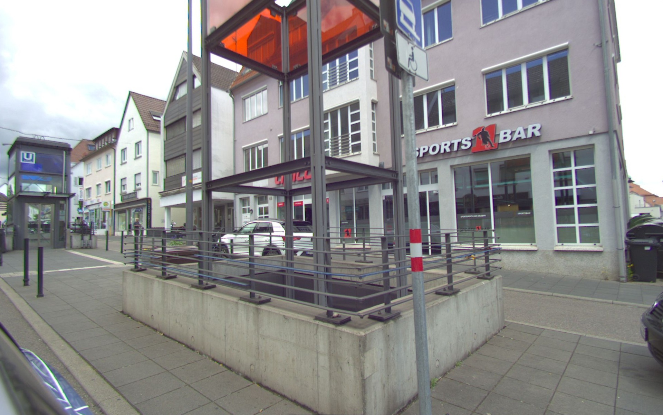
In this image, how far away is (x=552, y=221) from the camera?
10059 millimetres

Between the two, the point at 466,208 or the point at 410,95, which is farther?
the point at 466,208

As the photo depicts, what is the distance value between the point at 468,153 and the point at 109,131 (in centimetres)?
3899

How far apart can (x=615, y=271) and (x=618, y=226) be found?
3.83 feet

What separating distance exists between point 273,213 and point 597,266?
13.7m

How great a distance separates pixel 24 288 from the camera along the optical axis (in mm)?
6978

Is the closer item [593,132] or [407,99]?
[407,99]

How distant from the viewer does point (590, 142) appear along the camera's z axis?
31.3 ft

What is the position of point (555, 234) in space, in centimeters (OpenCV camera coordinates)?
(663, 81, 999)

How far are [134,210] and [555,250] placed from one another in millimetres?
32321

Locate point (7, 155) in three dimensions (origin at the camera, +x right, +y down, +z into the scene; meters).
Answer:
(-16.10, -2.51, 17.41)

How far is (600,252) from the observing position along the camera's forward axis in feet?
30.4

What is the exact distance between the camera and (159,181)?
101 ft

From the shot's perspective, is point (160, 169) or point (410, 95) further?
point (160, 169)

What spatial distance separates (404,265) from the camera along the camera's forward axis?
448 inches

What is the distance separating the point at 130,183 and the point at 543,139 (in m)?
33.5

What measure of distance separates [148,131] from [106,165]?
36.1ft

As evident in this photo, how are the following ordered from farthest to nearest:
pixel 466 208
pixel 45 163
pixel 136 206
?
1. pixel 136 206
2. pixel 45 163
3. pixel 466 208

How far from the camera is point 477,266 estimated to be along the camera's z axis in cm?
1107

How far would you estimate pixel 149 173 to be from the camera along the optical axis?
30380 millimetres

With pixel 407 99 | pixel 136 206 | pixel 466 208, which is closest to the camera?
pixel 407 99

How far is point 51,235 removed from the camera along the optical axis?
16319 mm

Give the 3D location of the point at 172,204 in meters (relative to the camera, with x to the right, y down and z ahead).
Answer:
(-11.77, -0.15, 26.42)
